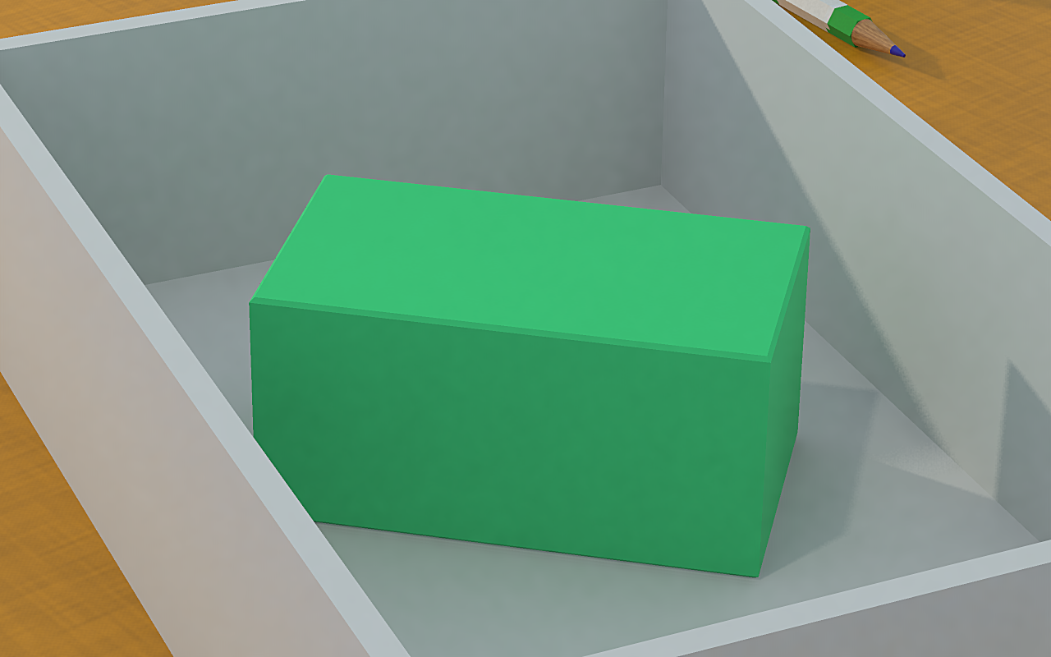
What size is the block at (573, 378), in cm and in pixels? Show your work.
Actual size ≈ 13.0 cm
Opposite edges: (250, 344), (799, 403)
Apparent size = √((799 - 250)² + (403 - 344)²) = 552 px
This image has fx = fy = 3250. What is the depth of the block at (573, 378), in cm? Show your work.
Distance from the camera = focal length × actual size / apparent size = 3250 × 13.0 / 552 = 76.5 cm
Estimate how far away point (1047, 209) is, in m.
0.888
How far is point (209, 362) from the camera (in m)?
0.804
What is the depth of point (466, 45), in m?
0.845
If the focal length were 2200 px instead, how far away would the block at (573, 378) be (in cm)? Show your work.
Distance from the camera = focal length × actual size / apparent size = 2200 × 13.0 / 552 = 51.8 cm
